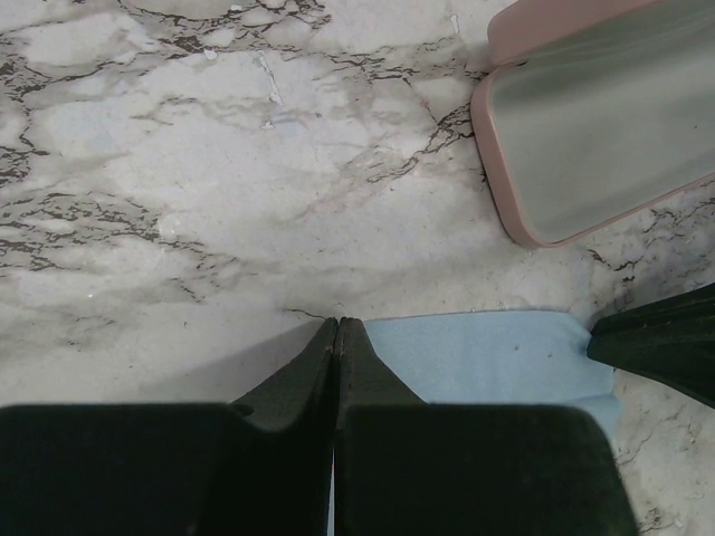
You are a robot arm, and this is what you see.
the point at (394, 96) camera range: 156 millimetres
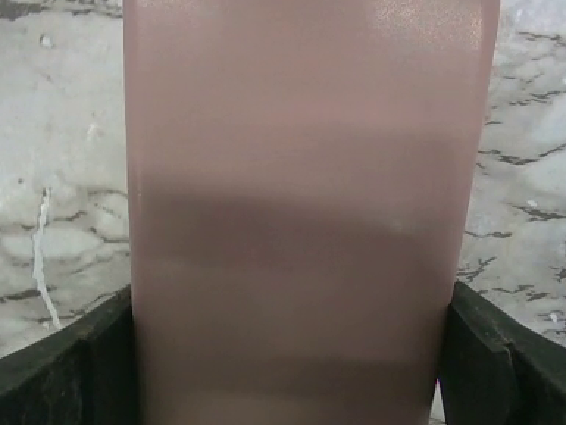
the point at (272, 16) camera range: 103 millimetres
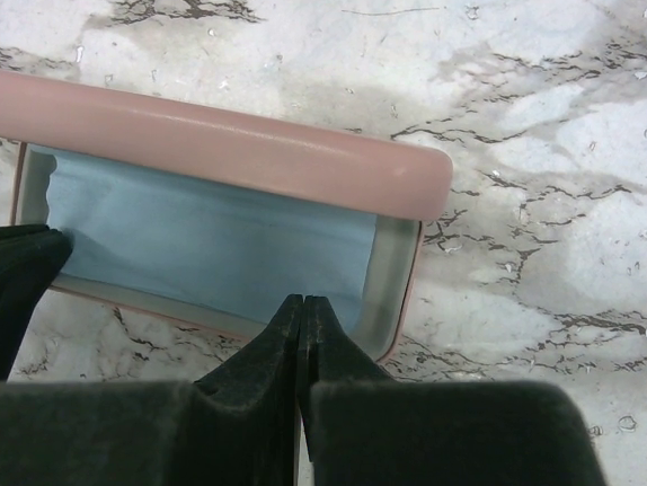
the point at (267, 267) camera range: 178 millimetres
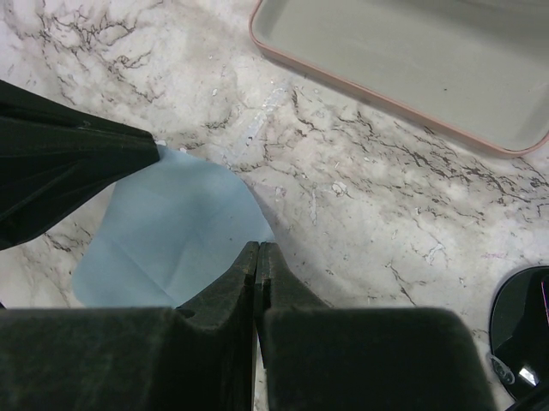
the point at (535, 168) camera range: 160 millimetres
